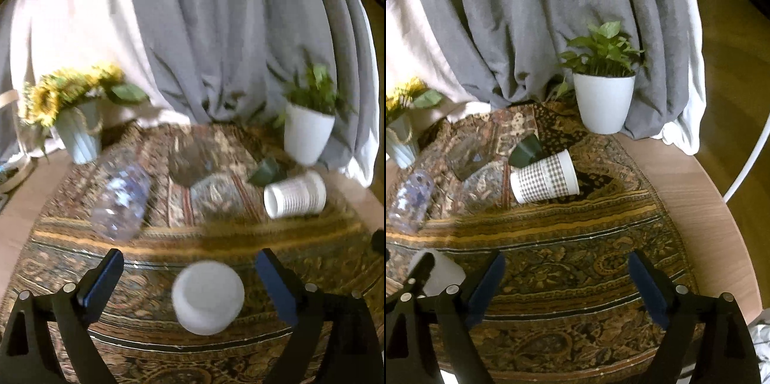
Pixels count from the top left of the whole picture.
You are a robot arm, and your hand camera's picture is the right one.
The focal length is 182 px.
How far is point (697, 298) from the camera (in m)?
0.059
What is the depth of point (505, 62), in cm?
36.8
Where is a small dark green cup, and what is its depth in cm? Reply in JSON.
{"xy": [525, 152], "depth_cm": 30.7}
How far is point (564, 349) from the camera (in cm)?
16.1
